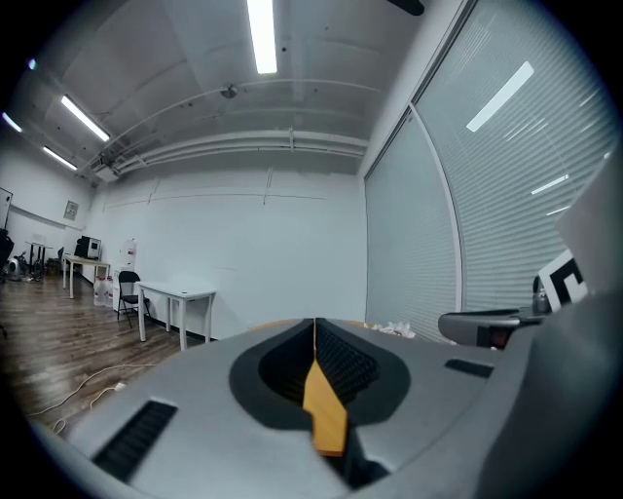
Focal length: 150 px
Question: The spot at pixel (267, 129) — depth?
Answer: 178cm.

Question: What depth would a depth sensor at the camera report for the spot at pixel (376, 197)?
Answer: 152cm.

Question: How far is the spot at pixel (235, 290) from where the picture was taken?
Answer: 168cm.

Question: quick q: the spot at pixel (318, 292) under 290cm from the cam? (Y/N)
Answer: Y.

Question: what depth is the spot at pixel (257, 275) at
Answer: 174cm.

Question: Depth estimate for the spot at pixel (339, 281), please.
Answer: 181cm.

Question: please estimate depth for the spot at pixel (279, 137)
Answer: 162cm.

